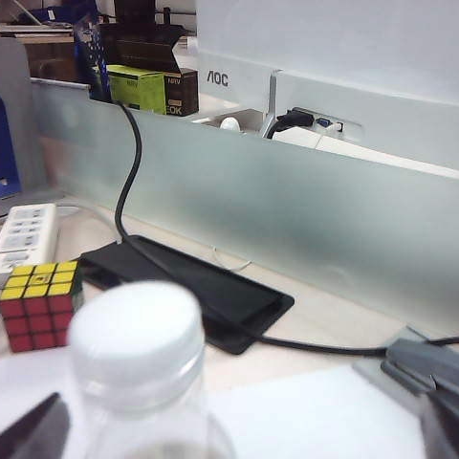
The whitish rounded cap near (136,337): how far in front of the fingers, along the direction the hand points, in inches? Number only.
=> 1.4
The coloured cube: how far in front of the fingers, along the direction the hand points, in inches? Number only.
=> 8.8
left or right to line up w/ the whitish rounded cap near (136,337)?
=> left
